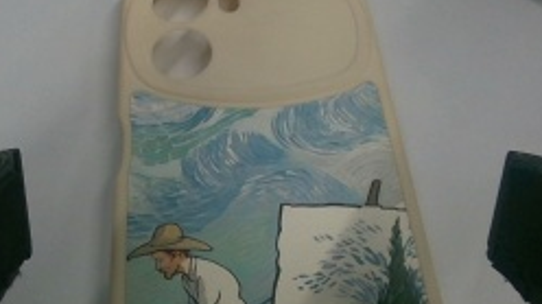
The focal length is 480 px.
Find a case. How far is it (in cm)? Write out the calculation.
Pixel: (267, 191)
Edges: (119, 178), (409, 178)
Span in pixels = 409 - 119 = 290 px
Actual span ≈ 7.9 cm
Distance = focal length * actual span / span in pixels = 480 * 7.9 / 290 = 13.1 cm
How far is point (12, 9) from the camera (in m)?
0.169
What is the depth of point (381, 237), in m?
0.121
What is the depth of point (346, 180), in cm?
12.8
